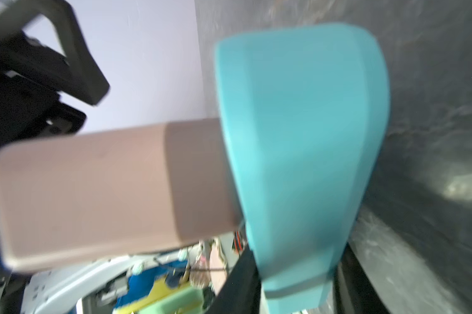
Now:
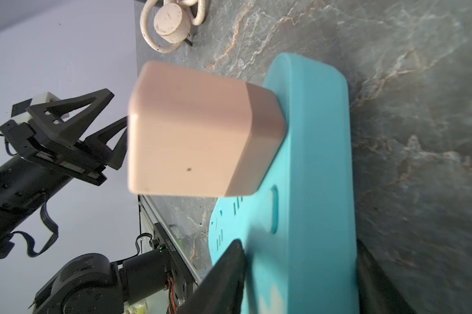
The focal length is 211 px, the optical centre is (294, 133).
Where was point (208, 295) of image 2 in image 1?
on the gripper
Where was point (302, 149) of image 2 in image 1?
moved
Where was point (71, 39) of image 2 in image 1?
out of view
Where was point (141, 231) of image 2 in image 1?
hidden
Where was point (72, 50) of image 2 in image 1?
out of view
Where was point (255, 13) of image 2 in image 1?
out of view
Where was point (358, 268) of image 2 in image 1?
on the gripper
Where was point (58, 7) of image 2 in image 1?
out of view
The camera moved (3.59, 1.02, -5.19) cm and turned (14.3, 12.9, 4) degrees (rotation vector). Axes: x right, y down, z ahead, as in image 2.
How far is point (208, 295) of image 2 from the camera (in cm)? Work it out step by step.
In image 1: it moves with the camera, so can't triangulate
Depth ≈ 6.3 cm
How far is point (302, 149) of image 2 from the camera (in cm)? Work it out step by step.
In image 1: it moved, so can't triangulate
Depth ≈ 7.5 cm
